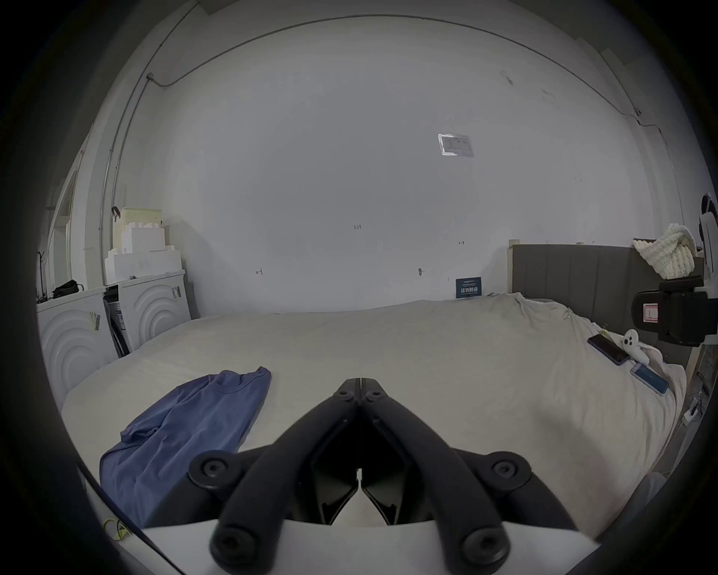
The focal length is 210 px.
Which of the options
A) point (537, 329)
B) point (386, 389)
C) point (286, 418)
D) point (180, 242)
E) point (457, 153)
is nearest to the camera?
point (286, 418)

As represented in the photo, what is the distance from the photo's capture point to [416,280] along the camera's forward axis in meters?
1.197

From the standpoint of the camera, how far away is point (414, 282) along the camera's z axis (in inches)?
47.27

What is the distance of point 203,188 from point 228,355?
1289mm

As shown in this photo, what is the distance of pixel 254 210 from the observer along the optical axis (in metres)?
1.176

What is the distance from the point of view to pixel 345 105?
1.023 metres

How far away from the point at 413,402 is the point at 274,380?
35.2 cm

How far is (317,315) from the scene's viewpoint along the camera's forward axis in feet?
3.495

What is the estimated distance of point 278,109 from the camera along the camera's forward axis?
1035mm

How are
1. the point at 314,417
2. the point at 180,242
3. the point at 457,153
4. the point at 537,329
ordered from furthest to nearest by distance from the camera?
1. the point at 180,242
2. the point at 457,153
3. the point at 537,329
4. the point at 314,417

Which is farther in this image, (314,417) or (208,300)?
(208,300)

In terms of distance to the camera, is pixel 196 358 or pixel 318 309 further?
pixel 318 309

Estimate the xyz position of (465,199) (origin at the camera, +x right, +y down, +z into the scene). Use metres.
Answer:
(0.632, -0.531, 1.101)

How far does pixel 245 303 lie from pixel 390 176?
1209 mm

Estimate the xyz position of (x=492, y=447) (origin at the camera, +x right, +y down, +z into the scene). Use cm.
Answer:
(21.7, 26.0, 23.6)

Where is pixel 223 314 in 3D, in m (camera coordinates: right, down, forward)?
(-0.868, 0.168, 1.166)

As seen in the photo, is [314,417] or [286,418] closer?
[314,417]

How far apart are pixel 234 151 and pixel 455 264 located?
1.649 m

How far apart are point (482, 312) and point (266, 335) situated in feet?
3.087

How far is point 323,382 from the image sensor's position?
0.489 metres

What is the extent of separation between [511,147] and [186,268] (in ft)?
8.309

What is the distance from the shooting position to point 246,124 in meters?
1.062

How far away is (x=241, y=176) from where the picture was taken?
1137 mm
